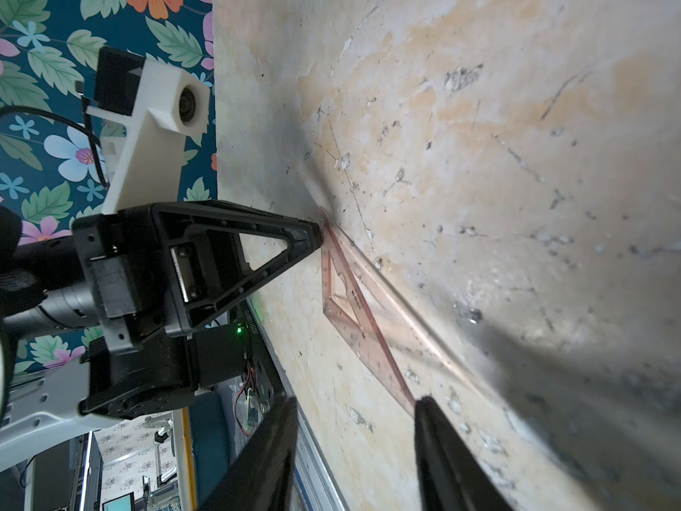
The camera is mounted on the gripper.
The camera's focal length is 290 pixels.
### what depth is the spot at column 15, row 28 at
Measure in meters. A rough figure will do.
That's 0.38 meters.

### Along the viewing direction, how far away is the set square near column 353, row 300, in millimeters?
About 170 millimeters.

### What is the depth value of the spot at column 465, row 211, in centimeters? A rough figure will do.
Around 10 centimeters.

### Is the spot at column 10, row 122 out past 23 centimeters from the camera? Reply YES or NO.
YES

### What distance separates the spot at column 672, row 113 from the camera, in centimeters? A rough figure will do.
Somewhere near 6 centimeters.

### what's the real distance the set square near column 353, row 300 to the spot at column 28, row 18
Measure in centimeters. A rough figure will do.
~56 centimeters

